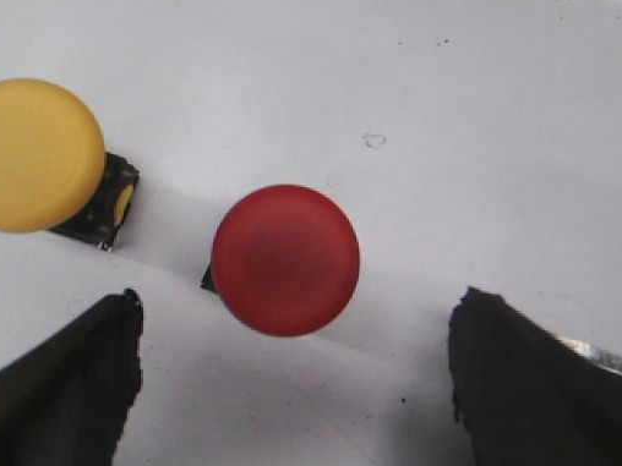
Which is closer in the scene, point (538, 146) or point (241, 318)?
point (241, 318)

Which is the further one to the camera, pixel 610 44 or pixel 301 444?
pixel 610 44

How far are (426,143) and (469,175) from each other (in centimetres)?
2.2

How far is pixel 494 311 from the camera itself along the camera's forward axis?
10.7 cm

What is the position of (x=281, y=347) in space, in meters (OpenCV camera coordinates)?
(-0.011, 0.042, 0.224)

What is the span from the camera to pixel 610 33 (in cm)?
26.3

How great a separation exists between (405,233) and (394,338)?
0.133ft

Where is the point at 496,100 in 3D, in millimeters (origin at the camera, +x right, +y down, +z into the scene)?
(77, -55, 250)

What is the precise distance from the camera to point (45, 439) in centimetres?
8.1

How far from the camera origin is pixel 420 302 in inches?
9.25

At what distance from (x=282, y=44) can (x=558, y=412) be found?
0.619ft

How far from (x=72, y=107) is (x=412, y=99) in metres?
0.14

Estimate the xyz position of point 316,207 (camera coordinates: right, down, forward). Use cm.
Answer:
(0.1, -0.7, 15.6)

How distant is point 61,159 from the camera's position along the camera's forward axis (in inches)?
5.73

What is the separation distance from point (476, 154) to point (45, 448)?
20.3 cm

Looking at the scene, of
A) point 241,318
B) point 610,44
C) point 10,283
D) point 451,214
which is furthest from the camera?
point 610,44

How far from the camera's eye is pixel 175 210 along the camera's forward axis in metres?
0.22

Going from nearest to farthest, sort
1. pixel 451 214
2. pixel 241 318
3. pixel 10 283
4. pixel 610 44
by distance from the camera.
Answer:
pixel 241 318 → pixel 10 283 → pixel 451 214 → pixel 610 44

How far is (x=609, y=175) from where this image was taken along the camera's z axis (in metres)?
0.25

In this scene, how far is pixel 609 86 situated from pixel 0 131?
237 mm

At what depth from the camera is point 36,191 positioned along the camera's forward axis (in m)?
0.14

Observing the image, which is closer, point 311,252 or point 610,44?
point 311,252

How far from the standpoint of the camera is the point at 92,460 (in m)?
0.10
